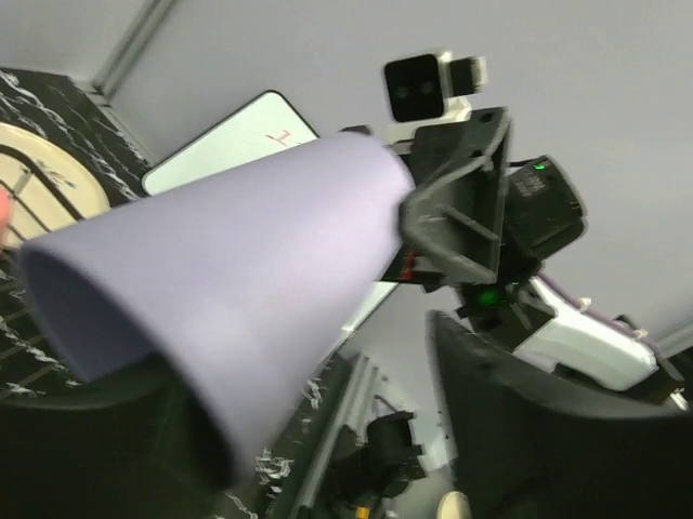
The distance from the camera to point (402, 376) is 90 centimeters.
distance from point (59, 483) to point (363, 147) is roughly 14 centimeters
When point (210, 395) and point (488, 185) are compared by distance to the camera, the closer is point (210, 395).
